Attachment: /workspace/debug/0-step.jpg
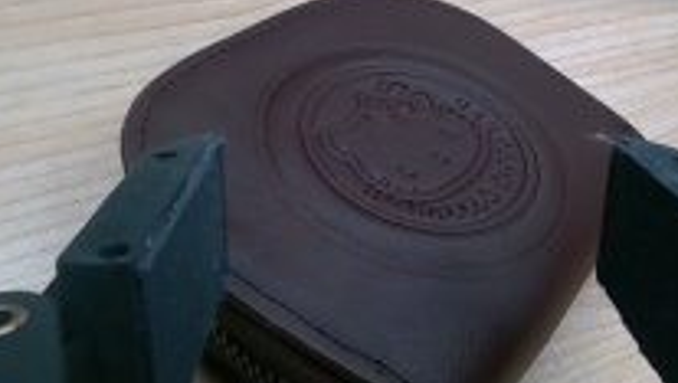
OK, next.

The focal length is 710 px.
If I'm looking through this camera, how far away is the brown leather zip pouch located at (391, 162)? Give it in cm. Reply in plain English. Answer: It's 13.7 centimetres away.
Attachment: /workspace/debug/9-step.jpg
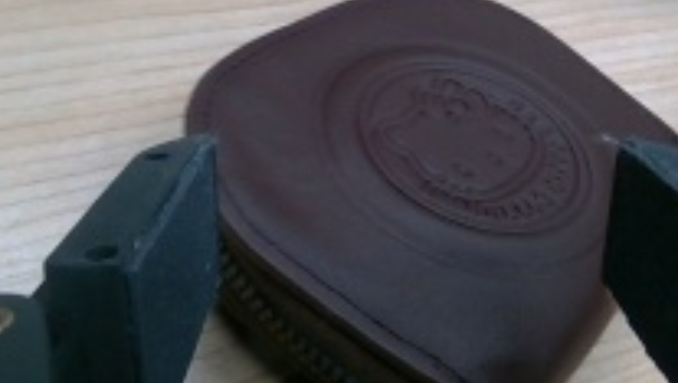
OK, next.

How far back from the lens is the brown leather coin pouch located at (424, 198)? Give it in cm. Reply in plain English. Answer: The depth is 13.0 centimetres.
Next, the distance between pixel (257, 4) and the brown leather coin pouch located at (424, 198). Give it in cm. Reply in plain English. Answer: Just about 9.6 centimetres.
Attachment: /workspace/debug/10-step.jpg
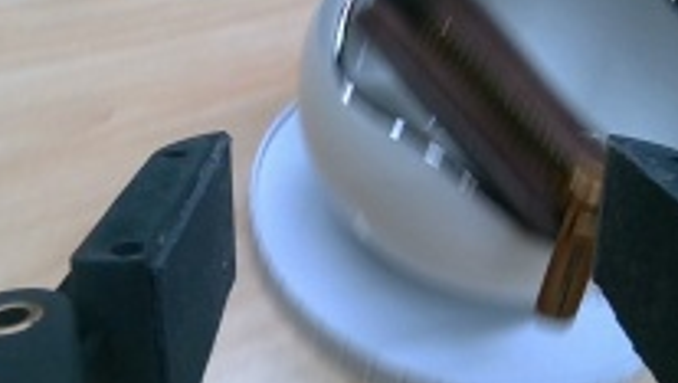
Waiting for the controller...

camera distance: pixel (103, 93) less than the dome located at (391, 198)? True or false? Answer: false
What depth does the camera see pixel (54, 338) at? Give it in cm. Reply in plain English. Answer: Close to 6.4 centimetres.
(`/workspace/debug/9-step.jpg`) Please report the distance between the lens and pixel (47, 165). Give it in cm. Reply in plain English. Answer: It's about 15.1 centimetres away.
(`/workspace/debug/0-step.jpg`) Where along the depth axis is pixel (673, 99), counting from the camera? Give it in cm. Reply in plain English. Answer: That's 21.8 centimetres.
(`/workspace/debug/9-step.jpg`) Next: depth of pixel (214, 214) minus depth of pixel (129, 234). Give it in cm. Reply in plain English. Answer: By about 4.1 centimetres.
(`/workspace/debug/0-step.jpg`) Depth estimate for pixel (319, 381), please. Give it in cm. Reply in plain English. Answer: The depth is 10.8 centimetres.
